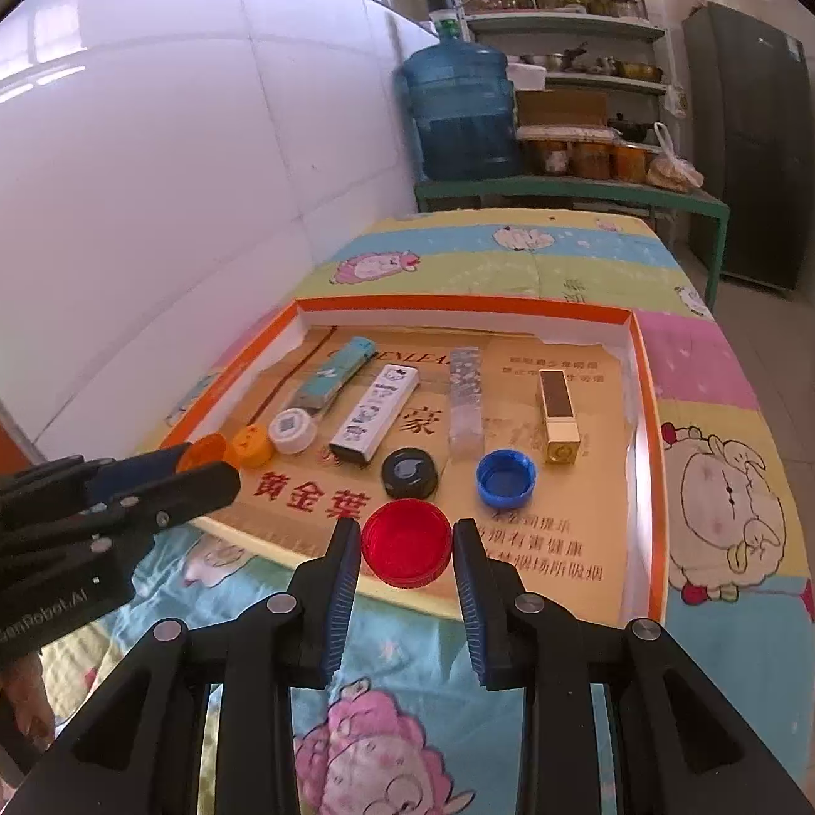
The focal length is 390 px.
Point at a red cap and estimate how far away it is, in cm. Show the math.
Pixel: (407, 536)
Endpoints: (406, 498), (406, 588)
Span in pixels = 588 - 498 = 90 px
Actual span ≈ 3.0 cm
Distance from the camera = focal length · actual span / span in pixels = 390 · 3.0 / 90 = 13.0 cm
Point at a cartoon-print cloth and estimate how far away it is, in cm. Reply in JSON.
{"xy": [404, 734], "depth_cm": 12.1}
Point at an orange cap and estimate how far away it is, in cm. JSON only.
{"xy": [254, 448], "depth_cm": 23.5}
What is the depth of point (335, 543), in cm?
10.5
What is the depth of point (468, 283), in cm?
38.2
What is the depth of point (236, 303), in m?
0.398
